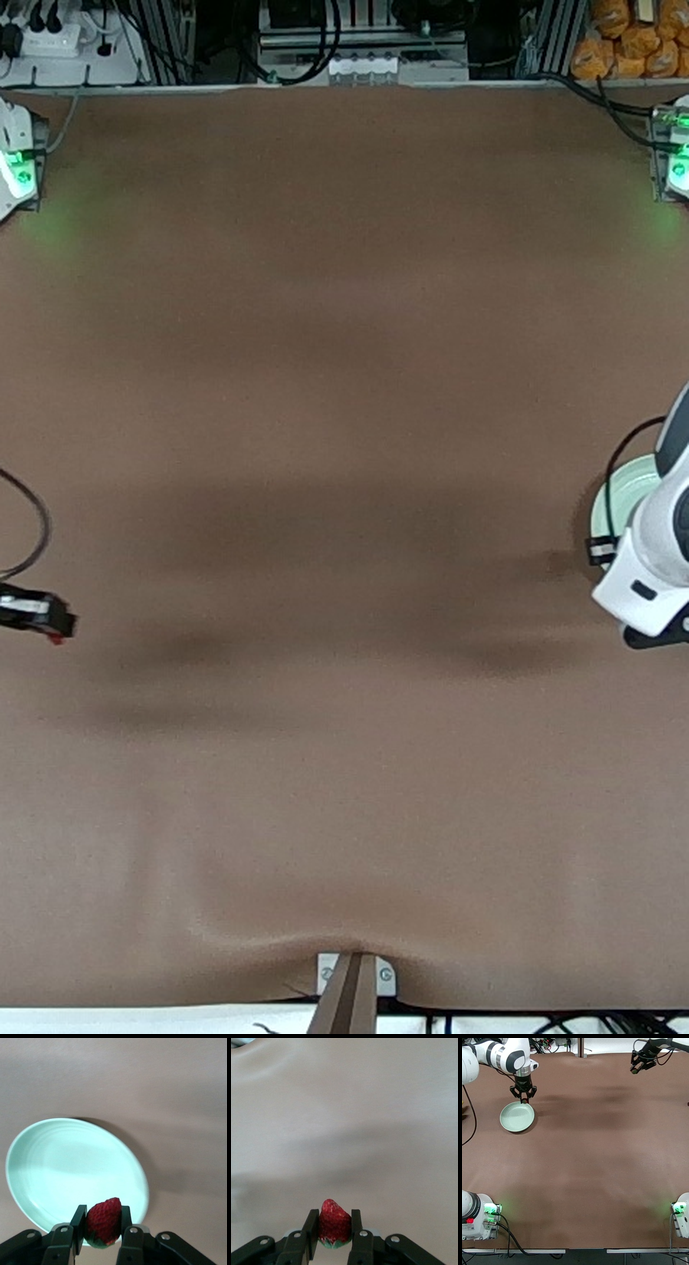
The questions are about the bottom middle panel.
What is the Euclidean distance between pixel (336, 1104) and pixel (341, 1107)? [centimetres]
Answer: 1.3 cm
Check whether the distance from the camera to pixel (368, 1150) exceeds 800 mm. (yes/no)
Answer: no
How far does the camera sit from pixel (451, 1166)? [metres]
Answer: 0.305 m
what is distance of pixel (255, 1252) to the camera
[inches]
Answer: 3.9 in
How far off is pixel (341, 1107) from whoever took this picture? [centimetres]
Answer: 35.3 cm
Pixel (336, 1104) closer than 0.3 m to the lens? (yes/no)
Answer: no
